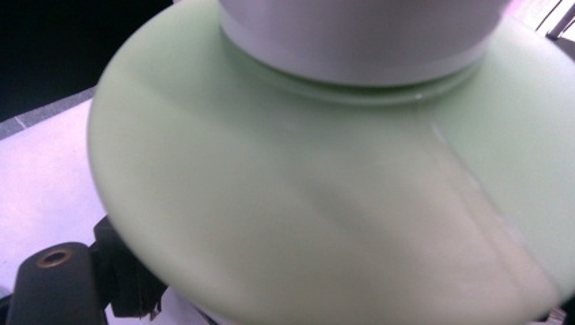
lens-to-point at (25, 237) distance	270 millimetres.
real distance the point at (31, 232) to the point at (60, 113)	166 millimetres.
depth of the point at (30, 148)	332 millimetres.
